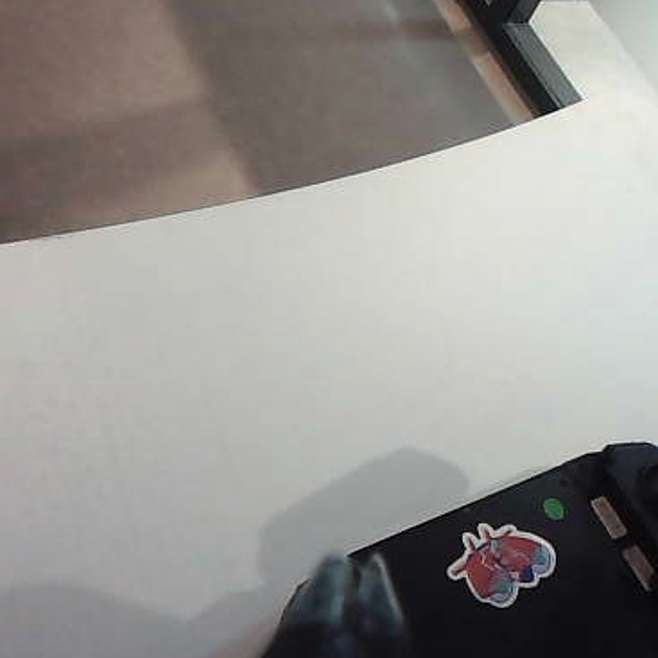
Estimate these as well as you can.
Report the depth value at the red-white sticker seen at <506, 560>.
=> 34.7 centimetres
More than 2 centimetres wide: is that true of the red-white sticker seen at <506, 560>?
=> yep
